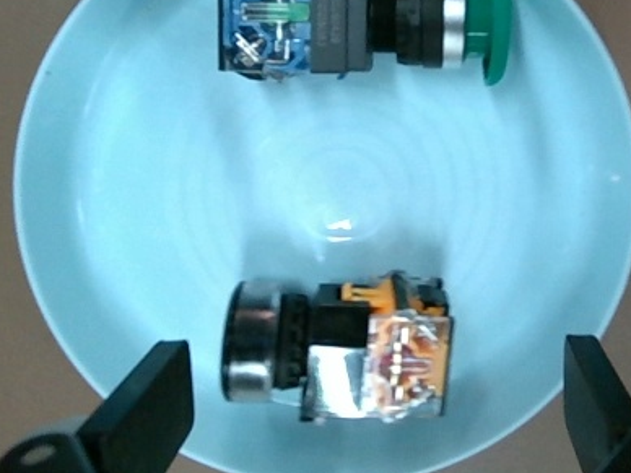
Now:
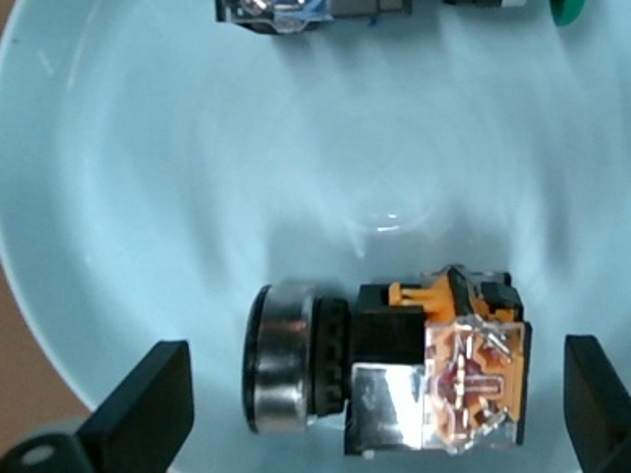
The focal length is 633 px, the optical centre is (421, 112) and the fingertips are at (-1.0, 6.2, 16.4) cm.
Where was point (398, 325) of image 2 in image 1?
[348, 316]
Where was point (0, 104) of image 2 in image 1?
[32, 123]
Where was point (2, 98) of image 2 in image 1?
[33, 118]
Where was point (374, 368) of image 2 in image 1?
[328, 350]
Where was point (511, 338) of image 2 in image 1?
[439, 329]
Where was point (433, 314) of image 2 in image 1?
[377, 308]
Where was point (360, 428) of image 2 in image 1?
[313, 399]
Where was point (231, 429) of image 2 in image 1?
[209, 399]
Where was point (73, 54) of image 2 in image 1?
[92, 85]
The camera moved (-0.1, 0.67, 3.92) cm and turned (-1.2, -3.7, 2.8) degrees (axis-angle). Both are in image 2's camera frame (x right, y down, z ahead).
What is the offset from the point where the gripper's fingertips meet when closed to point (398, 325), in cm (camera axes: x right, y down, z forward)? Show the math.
In image 1: (348, 316)
Lens distortion: small
Without the rotation = (348, 316) rotated by (1.2, 3.7, -2.8) degrees = (399, 303)
Shift in y = 303 - 325 = -22 px
Pixels from centre = 303 - 112 = 191 px
Depth = (focal length × move down - pixels from centre × move ahead) / shift = (633 × 0.67 - 191 × 3.92) / (-22) = (424.11 - 748.72) / (-22) = -324.61 / (-22) = 14.8 cm
Right of the camera = (x - centre x) × depth / focal length = (398 - 421) × 14.8 / 633 = -0.5 cm
Down from the camera = (y - centre y) × depth / focal length = (325 - 112) × 14.8 / 633 = 5.0 cm
Offset = (right, down, depth) - fingertips = (-0.5, 5.0, 14.8) - (-1.0, 6.2, 16.4) = (0.5, -1.2, -1.6) cm
Between the fingers? maybe
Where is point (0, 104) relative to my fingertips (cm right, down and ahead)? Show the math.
In image 1: (32, 123)
Lens distortion: small
Without the rotation = (32, 123) rotated by (1.2, 3.7, -2.8) degrees = (87, 127)
Shift in x = 87 - 0 = 87 px
Pixels from centre = 87 - 421 = -334 px
Depth = (focal length × move right - pixels from centre × move ahead) / shift = (633 × (-0.1) - (-334) × 3.92) / 87 = (-63.3 - (-1309.28)) / 87 = 1245.98 / 87 = 14.3 cm
Right of the camera = (x - centre x) × depth / focal length = (0 - 421) × 14.3 / 633 = -9.5 cm
Down from the camera = (y - centre y) × depth / focal length = (104 - 112) × 14.3 / 633 = -0.2 cm
Offset = (right, down, depth) - fingertips = (-9.5, -0.2, 14.3) - (-1.0, 6.2, 16.4) = (-8.5, -6.4, -2.1) cm
Between the fingers? no
